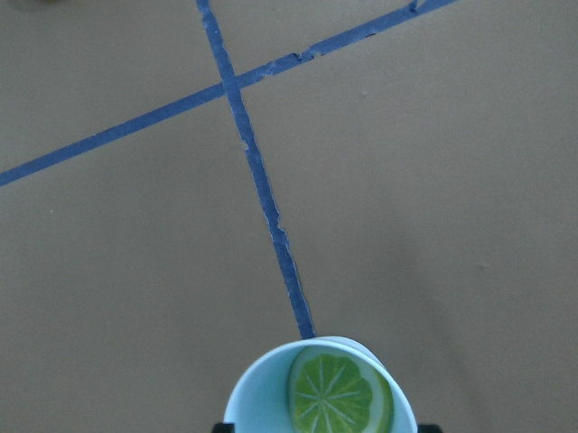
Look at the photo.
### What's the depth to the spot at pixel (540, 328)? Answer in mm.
roughly 230 mm

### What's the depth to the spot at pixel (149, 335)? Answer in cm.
roughly 27.4 cm

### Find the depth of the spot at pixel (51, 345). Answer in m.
roughly 0.287 m

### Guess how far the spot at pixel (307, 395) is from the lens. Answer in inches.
roughly 9.5 in

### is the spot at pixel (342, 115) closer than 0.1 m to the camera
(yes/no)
no

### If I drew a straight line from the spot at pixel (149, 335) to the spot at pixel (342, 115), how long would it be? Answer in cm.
roughly 19.1 cm

